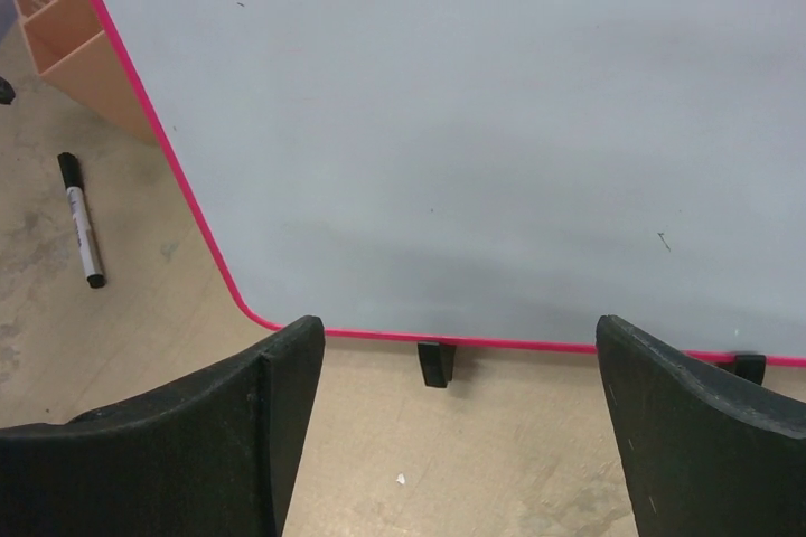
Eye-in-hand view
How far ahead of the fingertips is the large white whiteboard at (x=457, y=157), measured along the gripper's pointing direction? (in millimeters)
About 87 mm.
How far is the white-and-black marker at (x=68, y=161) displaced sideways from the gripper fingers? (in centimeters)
34.1 cm left.
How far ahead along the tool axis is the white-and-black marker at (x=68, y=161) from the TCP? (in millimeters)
About 256 mm.
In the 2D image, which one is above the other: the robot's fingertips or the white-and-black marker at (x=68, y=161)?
The white-and-black marker at (x=68, y=161).
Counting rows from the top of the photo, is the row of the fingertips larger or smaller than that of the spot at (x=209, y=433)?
Smaller.
